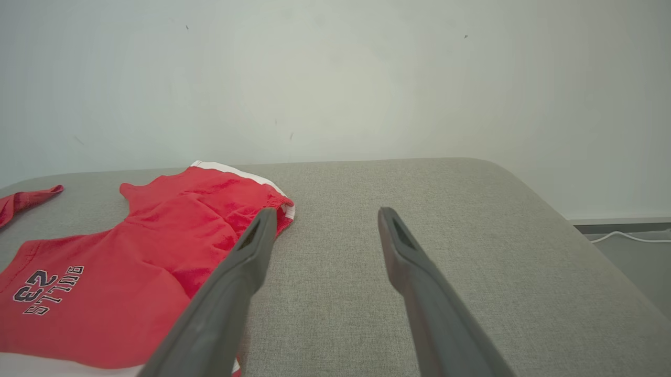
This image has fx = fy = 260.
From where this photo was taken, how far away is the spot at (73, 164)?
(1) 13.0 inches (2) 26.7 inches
(2) 26.7 inches

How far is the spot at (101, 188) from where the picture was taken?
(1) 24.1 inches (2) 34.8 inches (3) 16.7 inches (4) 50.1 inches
(3) 16.7 inches

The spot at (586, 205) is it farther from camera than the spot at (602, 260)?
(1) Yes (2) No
(1) Yes

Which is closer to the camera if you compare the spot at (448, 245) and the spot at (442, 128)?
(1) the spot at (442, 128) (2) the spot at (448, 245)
(2) the spot at (448, 245)

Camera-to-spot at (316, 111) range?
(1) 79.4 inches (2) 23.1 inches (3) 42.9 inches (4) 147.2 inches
(2) 23.1 inches

